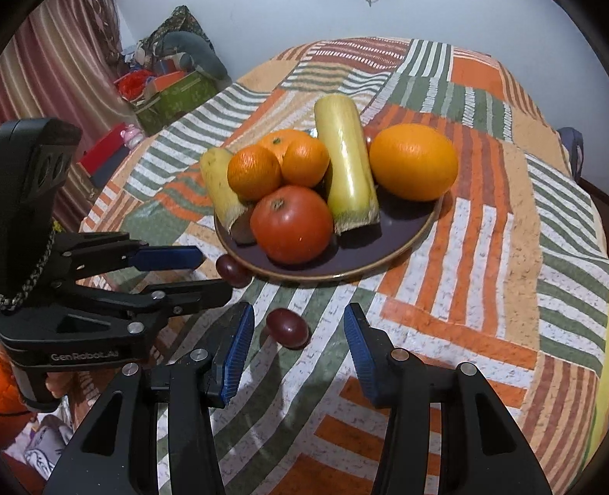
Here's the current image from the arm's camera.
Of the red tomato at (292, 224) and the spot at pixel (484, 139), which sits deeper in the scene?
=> The spot at pixel (484, 139).
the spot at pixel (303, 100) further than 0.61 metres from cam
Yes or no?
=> No.
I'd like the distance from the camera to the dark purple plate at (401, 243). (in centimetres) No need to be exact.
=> 14 centimetres.
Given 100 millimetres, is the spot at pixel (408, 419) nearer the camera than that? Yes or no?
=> Yes.
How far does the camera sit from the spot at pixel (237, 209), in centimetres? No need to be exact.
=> 16 centimetres.
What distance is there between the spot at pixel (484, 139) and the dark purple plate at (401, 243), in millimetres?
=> 216 millimetres.
